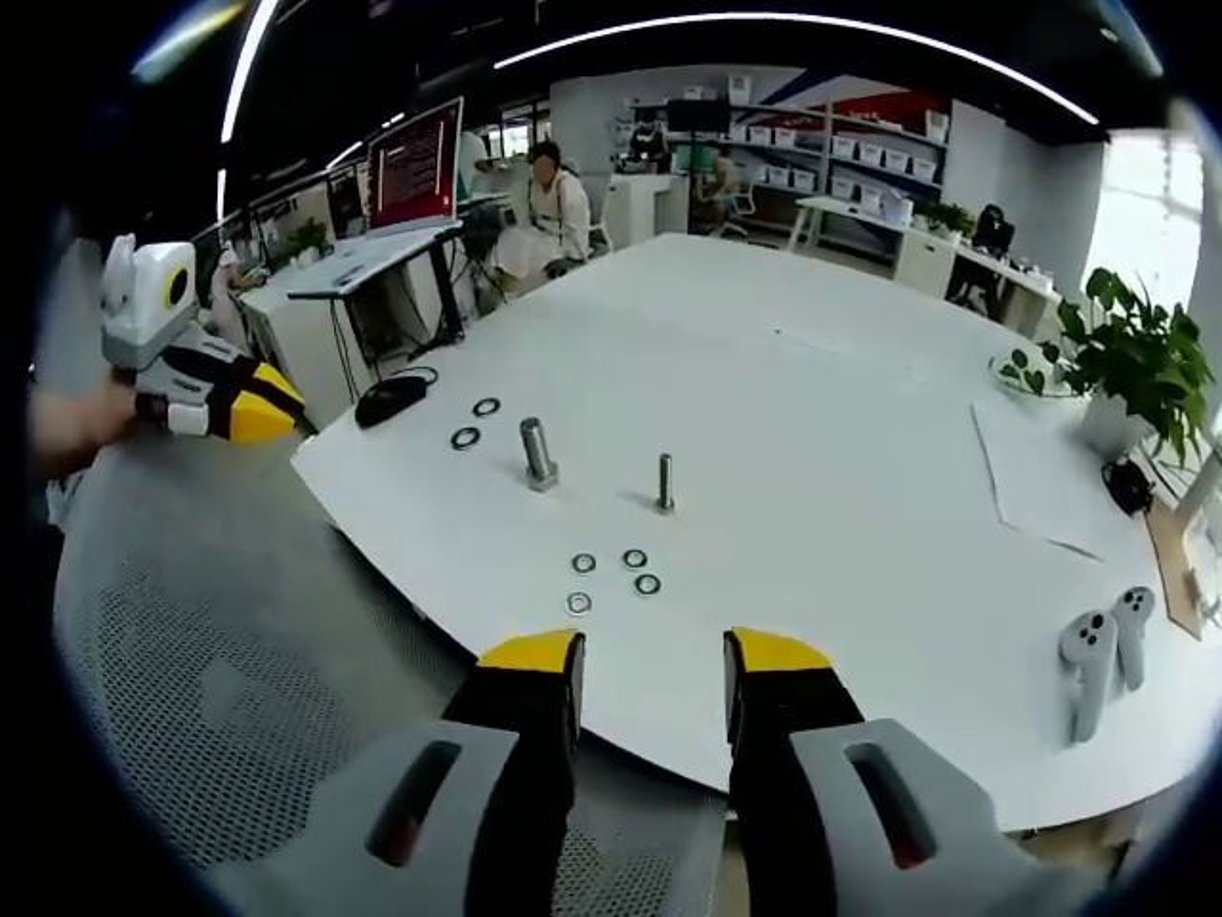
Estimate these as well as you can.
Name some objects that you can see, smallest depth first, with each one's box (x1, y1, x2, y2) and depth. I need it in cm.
1. white desk: [294, 235, 1222, 829], 40.1 cm
2. black computer mouse: [355, 376, 428, 430], 44.8 cm
3. computer monitor: [369, 97, 464, 227], 53.0 cm
4. white storage bin: [913, 157, 938, 181], 283.8 cm
5. white storage bin: [831, 178, 855, 201], 364.5 cm

